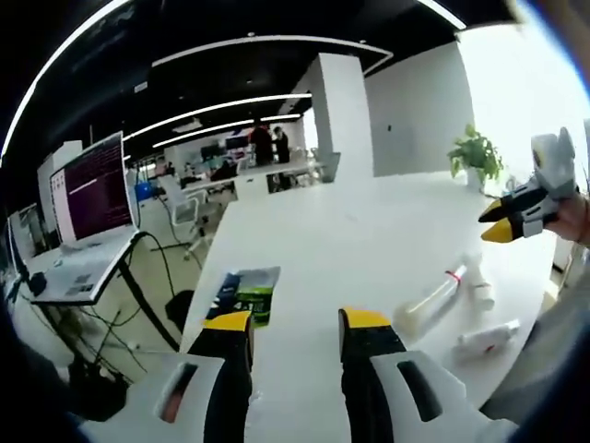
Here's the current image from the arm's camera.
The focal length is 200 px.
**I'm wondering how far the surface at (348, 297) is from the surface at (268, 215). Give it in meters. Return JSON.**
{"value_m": 0.519}

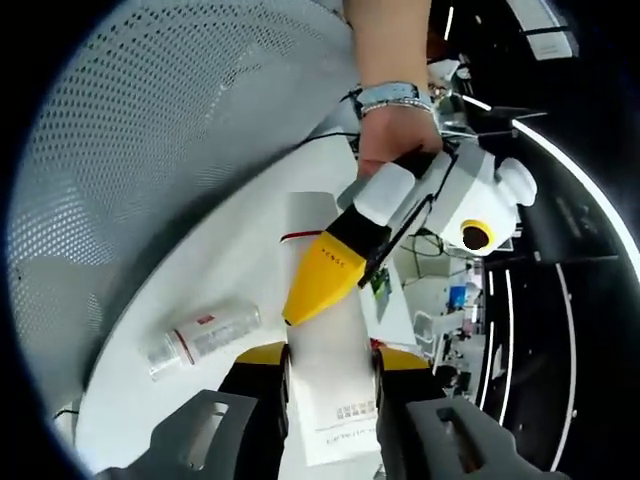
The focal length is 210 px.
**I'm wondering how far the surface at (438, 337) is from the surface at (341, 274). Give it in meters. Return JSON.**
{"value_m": 2.707}

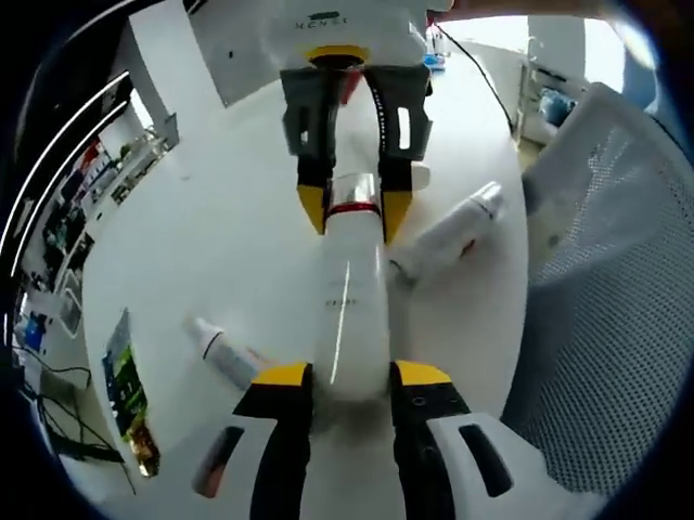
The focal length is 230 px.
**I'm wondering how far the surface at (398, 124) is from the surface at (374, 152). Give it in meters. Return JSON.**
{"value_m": 0.153}

